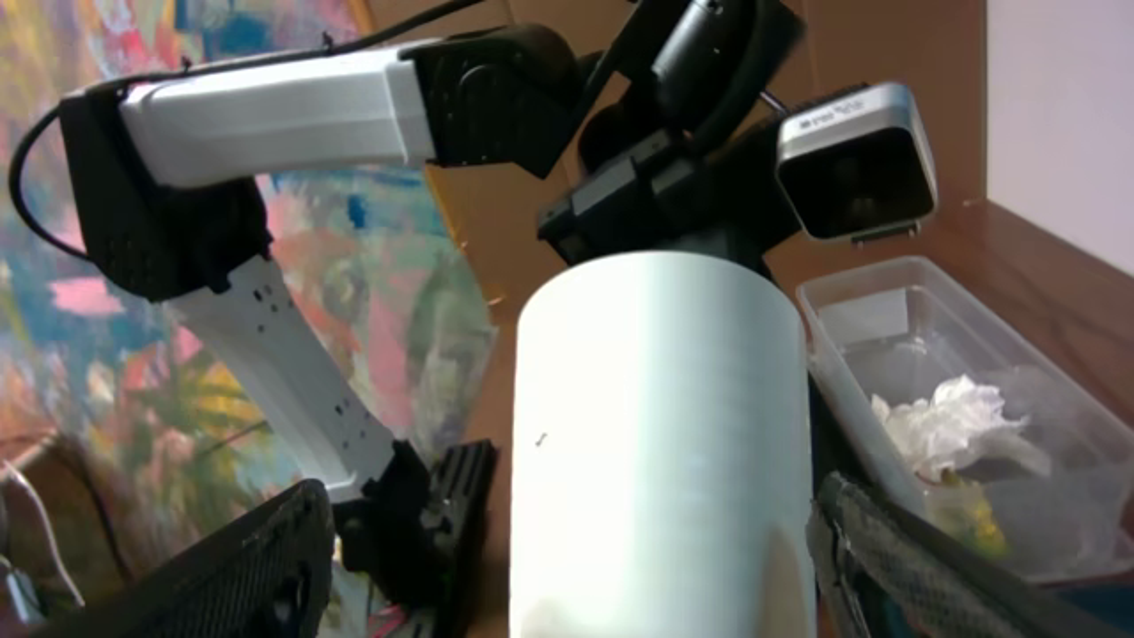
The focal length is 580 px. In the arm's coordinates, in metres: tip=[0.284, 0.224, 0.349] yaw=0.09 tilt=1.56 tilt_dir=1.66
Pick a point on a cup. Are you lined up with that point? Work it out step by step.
Cup: pixel (665, 408)
Where the gripper would land if lowered straight down: (596, 602)
Error right in the picture ≈ 0.021 m
Error up in the picture ≈ 0.023 m
Picture right, in the arm's axes = (cos(yaw), sin(yaw)) = (cos(0.09), sin(0.09)) = (0.996, 0.090)
Picture up, in the arm's axes = (-sin(yaw), cos(yaw)) = (-0.090, 0.996)
Move = error right · picture right + error up · picture up = 0.021 · (0.996, 0.090) + 0.023 · (-0.090, 0.996) = (0.019, 0.025) m
Goal = tip + move = (0.284, 0.224) + (0.019, 0.025) = (0.303, 0.249) m
Distance to move = √(0.019² + 0.025²) = 0.031 m
Lined up (within 0.02 m)? 0.031 ≥ 0.02, so no
